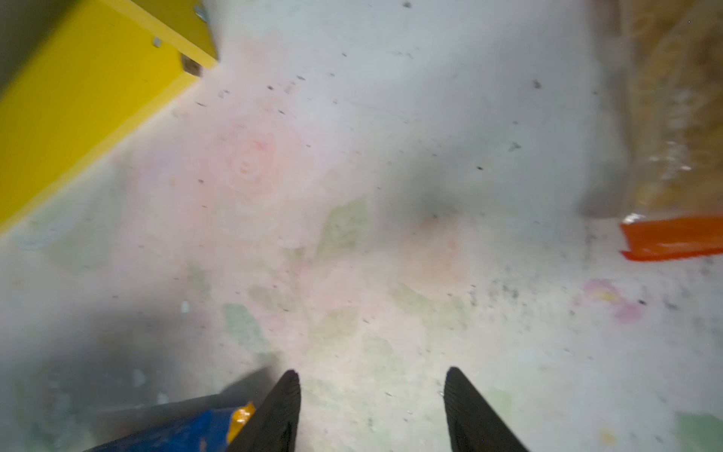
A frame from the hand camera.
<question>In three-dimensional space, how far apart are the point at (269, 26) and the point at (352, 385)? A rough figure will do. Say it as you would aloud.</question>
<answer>Two hundred fifty-two millimetres.</answer>
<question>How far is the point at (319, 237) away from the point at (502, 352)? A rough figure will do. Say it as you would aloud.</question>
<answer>One hundred thirty-four millimetres.</answer>
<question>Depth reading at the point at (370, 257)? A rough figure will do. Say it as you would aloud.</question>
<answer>One hundred seventy-three millimetres.</answer>
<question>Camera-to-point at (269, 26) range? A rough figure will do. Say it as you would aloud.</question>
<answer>One hundred eighty-nine millimetres.</answer>
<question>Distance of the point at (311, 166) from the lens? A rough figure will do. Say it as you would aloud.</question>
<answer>One hundred eighty-four millimetres.</answer>
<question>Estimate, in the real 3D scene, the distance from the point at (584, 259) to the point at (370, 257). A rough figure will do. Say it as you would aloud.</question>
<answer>One hundred twenty millimetres.</answer>
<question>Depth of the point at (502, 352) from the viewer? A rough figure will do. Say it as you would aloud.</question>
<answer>One hundred fifty-one millimetres.</answer>
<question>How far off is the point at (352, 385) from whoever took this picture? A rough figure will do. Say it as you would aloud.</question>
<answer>One hundred eighty-two millimetres.</answer>
